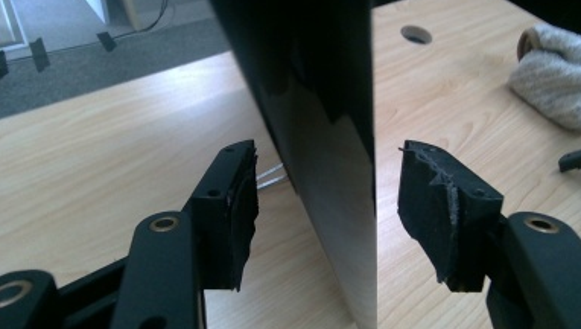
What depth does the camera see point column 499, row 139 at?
The camera is 37.7 cm from point column 499, row 139.
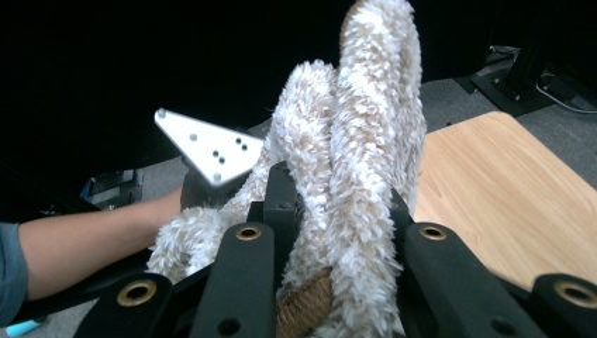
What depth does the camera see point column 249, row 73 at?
The camera is 114.1 cm from point column 249, row 73.
